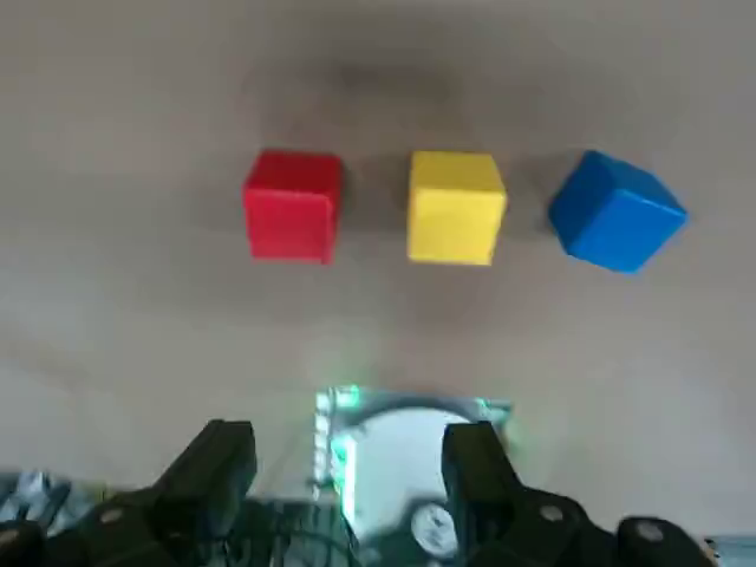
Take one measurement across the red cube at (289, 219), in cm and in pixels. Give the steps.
Actual size ≈ 6.7 cm
Opposite edges: (287, 260), (295, 151)
Apparent size = √((295 − 287)² + (260 − 151)²) = 109 px
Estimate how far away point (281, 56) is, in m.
0.246
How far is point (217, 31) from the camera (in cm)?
23.8
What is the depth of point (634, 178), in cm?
26.3
